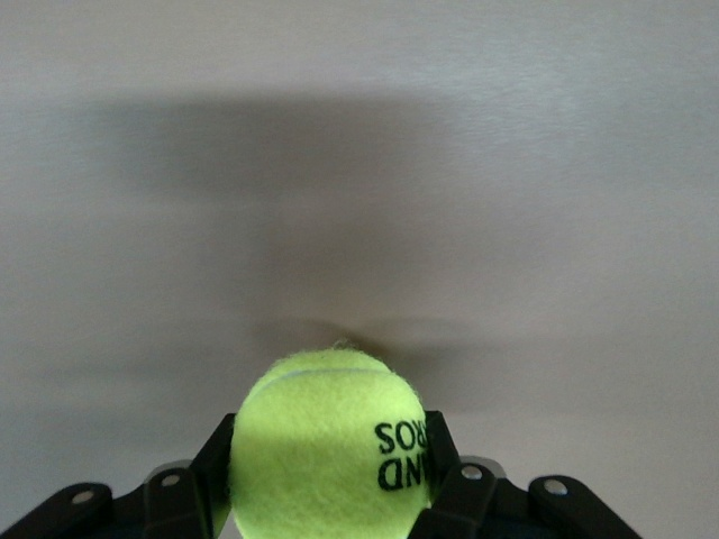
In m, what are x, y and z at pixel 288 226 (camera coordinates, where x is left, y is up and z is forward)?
(0.026, 0.016, 0.153)

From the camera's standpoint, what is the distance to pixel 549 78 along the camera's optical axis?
0.449 feet

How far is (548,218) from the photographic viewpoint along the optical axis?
15.0 cm

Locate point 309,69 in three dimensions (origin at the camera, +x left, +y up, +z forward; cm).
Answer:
(1.7, 6.4, 13.7)

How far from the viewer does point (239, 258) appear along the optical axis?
0.156m

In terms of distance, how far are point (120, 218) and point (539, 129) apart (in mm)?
147

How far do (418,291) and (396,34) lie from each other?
85mm

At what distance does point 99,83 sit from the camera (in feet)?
0.458

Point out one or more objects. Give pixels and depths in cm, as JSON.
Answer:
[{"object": "yellow-green tennis ball", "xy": [326, 449], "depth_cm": 11.9}]

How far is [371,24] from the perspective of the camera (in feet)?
0.437

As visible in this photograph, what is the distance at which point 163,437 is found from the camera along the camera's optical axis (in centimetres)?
18.0

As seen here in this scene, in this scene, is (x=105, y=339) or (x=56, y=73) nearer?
(x=56, y=73)

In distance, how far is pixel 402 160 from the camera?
0.476 ft

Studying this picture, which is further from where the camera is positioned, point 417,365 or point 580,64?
point 417,365

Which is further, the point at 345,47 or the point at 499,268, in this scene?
the point at 499,268

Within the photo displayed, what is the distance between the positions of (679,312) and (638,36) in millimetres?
97

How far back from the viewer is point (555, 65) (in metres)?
0.136

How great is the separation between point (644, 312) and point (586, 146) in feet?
0.218
